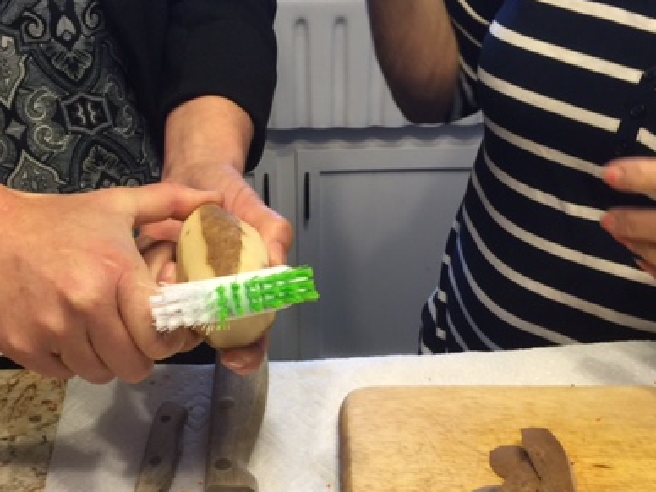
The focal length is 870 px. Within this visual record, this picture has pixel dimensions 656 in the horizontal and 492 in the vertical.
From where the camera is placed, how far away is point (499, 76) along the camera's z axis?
101 centimetres

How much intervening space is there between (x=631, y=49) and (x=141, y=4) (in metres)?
0.51

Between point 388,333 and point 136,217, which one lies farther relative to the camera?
point 388,333

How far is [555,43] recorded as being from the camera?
3.19 ft

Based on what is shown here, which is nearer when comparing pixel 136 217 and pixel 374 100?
pixel 136 217

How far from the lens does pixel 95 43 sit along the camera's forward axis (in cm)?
95

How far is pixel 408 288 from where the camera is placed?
189cm

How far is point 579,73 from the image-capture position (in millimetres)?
955

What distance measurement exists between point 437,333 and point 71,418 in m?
0.54

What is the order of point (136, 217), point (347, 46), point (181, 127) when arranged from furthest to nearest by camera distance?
point (347, 46), point (181, 127), point (136, 217)

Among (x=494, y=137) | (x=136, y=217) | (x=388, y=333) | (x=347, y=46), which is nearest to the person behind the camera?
(x=136, y=217)

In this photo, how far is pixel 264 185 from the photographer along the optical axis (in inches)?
66.3

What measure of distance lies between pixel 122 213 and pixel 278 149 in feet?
3.12

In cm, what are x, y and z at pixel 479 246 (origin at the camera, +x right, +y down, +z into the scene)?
(19, 0, 110)

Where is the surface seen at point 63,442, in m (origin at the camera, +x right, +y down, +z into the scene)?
(-0.26, 0.19, 0.84)

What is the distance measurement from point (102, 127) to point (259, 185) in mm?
701

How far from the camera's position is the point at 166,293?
642mm

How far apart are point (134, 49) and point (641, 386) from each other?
0.64 meters

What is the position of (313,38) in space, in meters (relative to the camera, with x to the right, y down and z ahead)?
(-0.03, -0.35, 1.49)

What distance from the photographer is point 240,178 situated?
843mm

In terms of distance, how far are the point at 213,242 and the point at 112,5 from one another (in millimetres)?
357

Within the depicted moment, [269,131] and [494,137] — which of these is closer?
[494,137]

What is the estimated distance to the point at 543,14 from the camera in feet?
3.22
